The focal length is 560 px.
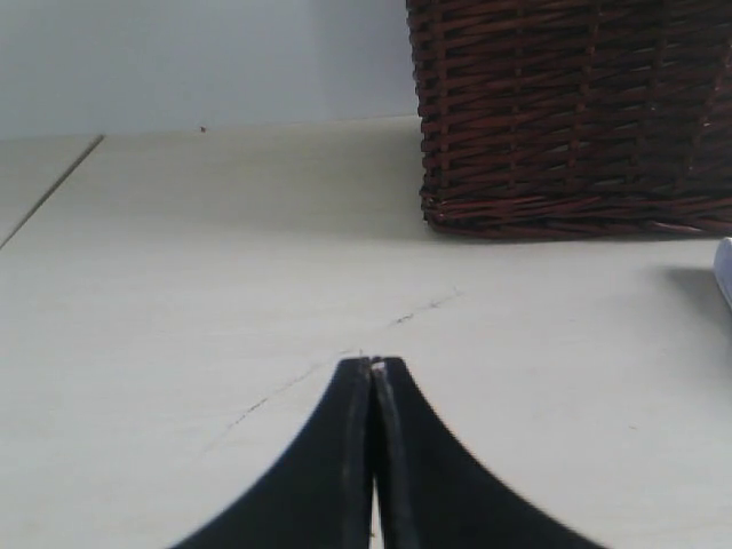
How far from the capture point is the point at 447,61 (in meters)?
0.371

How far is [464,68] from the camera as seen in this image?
0.372 metres

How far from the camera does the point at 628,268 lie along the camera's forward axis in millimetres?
404

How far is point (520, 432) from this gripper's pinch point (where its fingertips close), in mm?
211

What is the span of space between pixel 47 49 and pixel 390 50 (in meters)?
0.384

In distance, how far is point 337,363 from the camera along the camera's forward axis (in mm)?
356

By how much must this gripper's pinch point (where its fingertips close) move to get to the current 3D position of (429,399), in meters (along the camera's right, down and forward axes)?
(0.036, 0.055, 0.206)

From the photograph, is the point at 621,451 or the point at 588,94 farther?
the point at 588,94

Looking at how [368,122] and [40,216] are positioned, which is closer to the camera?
[40,216]

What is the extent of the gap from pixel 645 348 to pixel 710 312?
5.5cm

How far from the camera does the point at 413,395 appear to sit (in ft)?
0.319

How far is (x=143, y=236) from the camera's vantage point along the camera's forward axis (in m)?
0.501

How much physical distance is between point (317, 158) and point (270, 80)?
123 millimetres

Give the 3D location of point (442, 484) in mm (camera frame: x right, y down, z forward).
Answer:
(10, 30, 71)

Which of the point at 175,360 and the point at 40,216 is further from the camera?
the point at 40,216

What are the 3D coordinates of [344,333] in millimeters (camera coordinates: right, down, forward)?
(-13, 56, 376)

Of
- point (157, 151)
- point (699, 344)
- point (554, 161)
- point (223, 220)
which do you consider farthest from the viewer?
point (157, 151)

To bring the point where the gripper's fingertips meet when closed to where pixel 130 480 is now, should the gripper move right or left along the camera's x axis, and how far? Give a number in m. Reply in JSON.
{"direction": "left", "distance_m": 0.126}

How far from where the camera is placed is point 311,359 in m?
0.360

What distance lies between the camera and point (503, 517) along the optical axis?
63 millimetres

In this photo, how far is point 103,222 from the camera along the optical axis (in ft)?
1.733

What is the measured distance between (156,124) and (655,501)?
635mm

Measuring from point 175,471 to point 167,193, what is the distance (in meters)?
0.326

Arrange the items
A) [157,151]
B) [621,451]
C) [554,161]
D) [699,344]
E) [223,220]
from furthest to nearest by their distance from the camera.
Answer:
[157,151] > [223,220] > [554,161] > [699,344] > [621,451]

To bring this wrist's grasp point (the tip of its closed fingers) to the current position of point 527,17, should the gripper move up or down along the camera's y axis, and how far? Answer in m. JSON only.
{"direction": "up", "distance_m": 0.174}

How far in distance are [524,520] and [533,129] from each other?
361 millimetres

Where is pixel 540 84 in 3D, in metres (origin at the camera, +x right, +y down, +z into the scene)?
(0.116, -0.108, 0.371)
